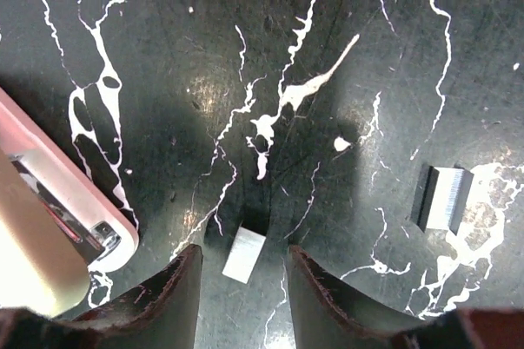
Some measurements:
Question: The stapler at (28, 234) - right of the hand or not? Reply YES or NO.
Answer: NO

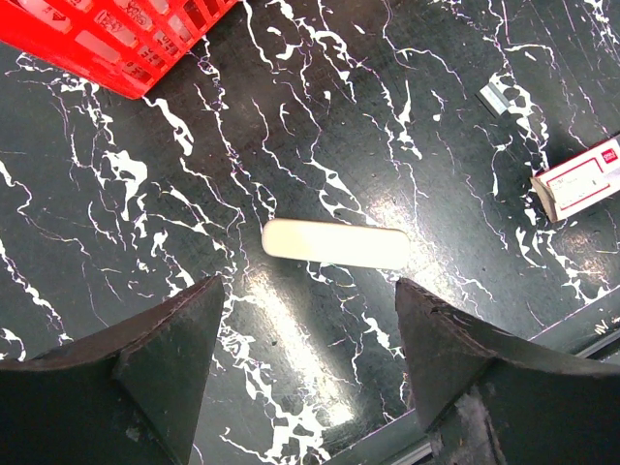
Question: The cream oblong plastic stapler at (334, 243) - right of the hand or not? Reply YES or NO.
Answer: YES

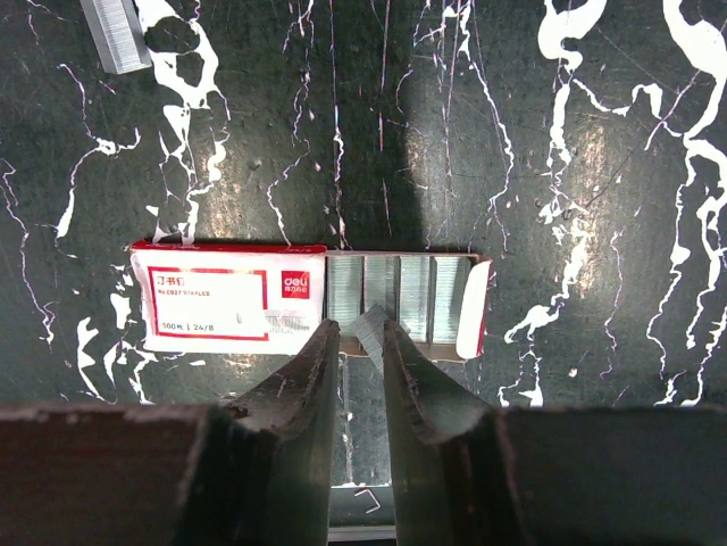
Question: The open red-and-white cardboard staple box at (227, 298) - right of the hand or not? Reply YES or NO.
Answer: NO

